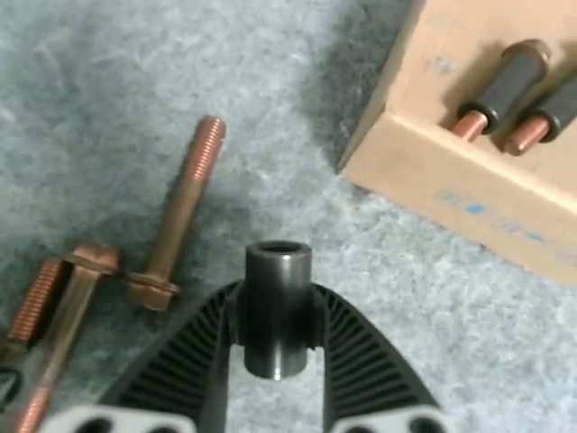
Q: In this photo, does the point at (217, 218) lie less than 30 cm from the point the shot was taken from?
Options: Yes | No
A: Yes
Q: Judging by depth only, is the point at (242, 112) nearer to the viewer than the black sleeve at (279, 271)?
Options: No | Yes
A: No
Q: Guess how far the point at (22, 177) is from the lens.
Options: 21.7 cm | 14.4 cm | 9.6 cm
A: 14.4 cm
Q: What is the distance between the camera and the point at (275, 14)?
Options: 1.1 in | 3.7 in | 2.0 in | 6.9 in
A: 6.9 in
